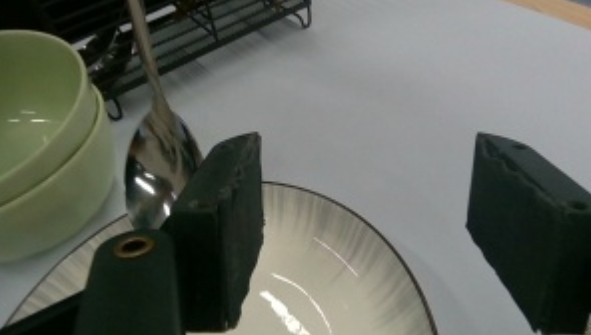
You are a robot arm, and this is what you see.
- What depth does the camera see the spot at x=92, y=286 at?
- Depth: 6.2 cm.
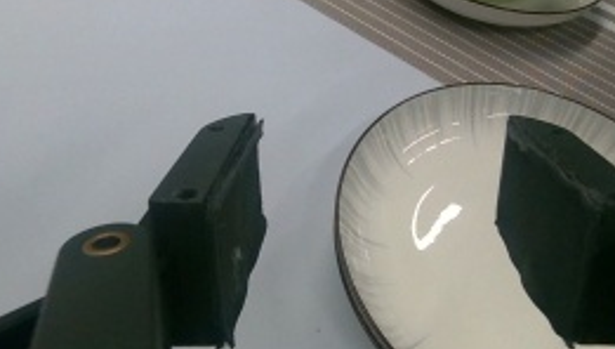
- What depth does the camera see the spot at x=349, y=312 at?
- Depth: 23.5 cm.
